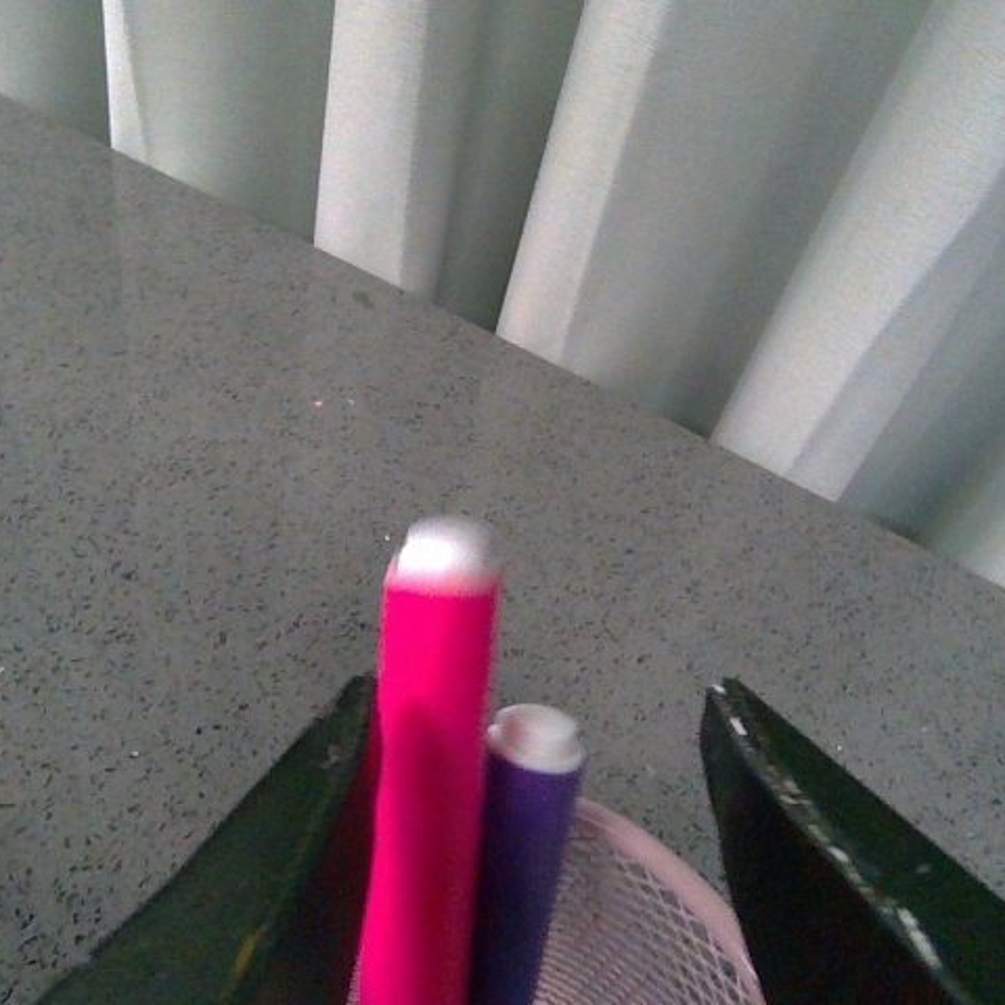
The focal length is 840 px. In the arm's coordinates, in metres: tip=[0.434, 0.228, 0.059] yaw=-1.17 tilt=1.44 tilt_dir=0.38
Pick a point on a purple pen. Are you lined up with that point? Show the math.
Purple pen: at (532, 775)
Spot straight below the gripper: (508, 744)
Offset right in the image ≈ 0.003 m
Offset up in the image ≈ -0.003 m
Image right, in the arm's axes = (cos(yaw), sin(yaw)) = (cos(-1.17), sin(-1.17)) = (0.390, -0.921)
Image up, in the arm's axes = (-sin(yaw), cos(yaw)) = (0.921, 0.390)
Move = offset right × image right + offset up × image up = 0.003 × (0.390, -0.921) + (-0.003) × (0.921, 0.390) = (-0.002, -0.004) m
Target = tip + move = (0.434, 0.228) + (-0.002, -0.004) = (0.432, 0.224) m
Length of the move = √((-0.002)² + (-0.004)²) = 0.004 m
Lined up (within 0.02 m)? 0.004 < 0.02, so yes
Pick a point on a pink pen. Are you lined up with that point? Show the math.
Pink pen: at (440, 595)
Spot straight below the gripper: (508, 744)
Offset right in the image ≈ -0.013 m
Offset up in the image ≈ 0.003 m
Image right, in the arm's axes = (cos(yaw), sin(yaw)) = (cos(-1.17), sin(-1.17)) = (0.390, -0.921)
Image up, in the arm's axes = (-sin(yaw), cos(yaw)) = (0.921, 0.390)
Move = offset right × image right + offset up × image up = -0.013 × (0.390, -0.921) + 0.003 × (0.921, 0.390) = (-0.002, 0.013) m
Target = tip + move = (0.434, 0.228) + (-0.002, 0.013) = (0.432, 0.241) m
Length of the move = √((-0.002)² + 0.013²) = 0.013 m
Lined up (within 0.02 m)? 0.013 < 0.02, so yes
